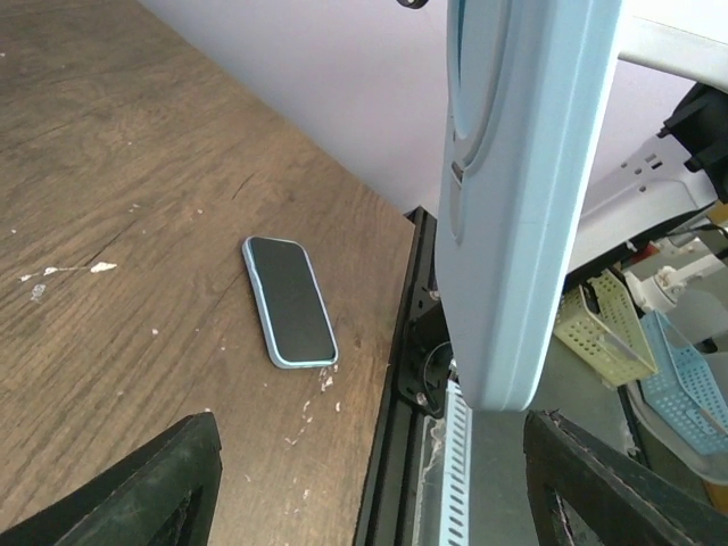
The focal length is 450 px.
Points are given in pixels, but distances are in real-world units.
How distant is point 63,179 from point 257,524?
334mm

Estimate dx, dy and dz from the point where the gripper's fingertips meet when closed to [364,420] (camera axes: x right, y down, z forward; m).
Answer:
(-0.005, 0.109, 0.350)

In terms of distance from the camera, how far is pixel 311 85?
70.5cm

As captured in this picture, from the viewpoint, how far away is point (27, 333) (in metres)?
0.303

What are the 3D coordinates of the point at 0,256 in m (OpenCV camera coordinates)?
(-0.268, -0.015, 0.321)

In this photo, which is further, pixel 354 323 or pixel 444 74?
pixel 444 74

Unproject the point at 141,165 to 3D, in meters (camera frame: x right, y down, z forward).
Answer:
(-0.234, -0.115, 0.455)

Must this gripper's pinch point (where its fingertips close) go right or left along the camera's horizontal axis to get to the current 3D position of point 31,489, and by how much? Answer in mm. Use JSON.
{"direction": "left", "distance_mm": 198}

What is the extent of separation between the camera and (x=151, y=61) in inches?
22.24

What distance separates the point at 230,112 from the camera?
0.609m

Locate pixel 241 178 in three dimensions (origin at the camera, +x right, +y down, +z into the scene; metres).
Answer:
(-0.155, -0.121, 0.543)

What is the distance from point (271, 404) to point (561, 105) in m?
0.373

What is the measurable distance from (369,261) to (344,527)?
33.6 centimetres

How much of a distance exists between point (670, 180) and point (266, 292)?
375mm

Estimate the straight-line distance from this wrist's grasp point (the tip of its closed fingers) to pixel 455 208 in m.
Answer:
0.057

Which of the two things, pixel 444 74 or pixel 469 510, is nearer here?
pixel 469 510

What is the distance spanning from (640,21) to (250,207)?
40.4cm

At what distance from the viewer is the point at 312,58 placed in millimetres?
680

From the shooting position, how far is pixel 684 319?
1452 millimetres

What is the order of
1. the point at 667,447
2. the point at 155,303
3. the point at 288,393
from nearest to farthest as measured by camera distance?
the point at 155,303, the point at 288,393, the point at 667,447

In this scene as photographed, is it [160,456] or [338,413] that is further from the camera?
[338,413]

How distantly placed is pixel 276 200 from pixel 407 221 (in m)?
0.260

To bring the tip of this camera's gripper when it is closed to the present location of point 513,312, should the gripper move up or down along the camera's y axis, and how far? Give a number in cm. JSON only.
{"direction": "up", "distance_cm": 2.9}

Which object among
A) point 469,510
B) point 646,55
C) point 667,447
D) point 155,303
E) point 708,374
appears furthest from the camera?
point 708,374

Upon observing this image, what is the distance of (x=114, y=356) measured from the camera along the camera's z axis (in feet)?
1.084

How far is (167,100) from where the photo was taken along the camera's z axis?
1.769 feet

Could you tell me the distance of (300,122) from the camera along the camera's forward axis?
0.743 metres
